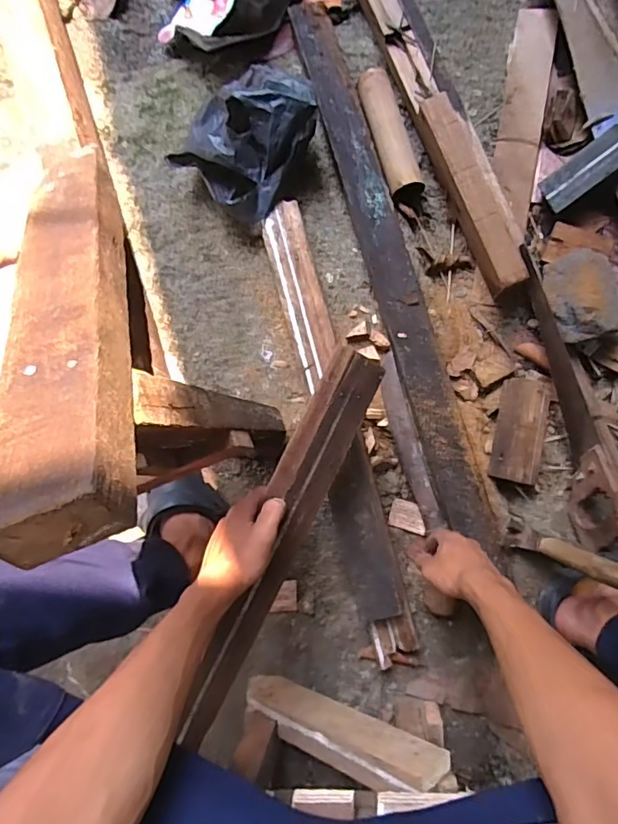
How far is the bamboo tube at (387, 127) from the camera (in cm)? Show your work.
Edges: (367, 69), (412, 204)
True size ≈ 20.8 cm
Size in pixels = √((412 − 367)² + (204 − 69)²) = 142 px
Focal length ≈ 510 px
Depth = focal length × true size / size in pixels = 510 × 20.8 / 142 = 74.7 cm
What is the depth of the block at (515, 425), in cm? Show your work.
Edges: (529, 377), (511, 482)
True size ≈ 14.8 cm
Size in pixels = √((529 − 511)² + (482 − 377)²) = 107 px
Depth = focal length × true size / size in pixels = 510 × 14.8 / 107 = 70.5 cm
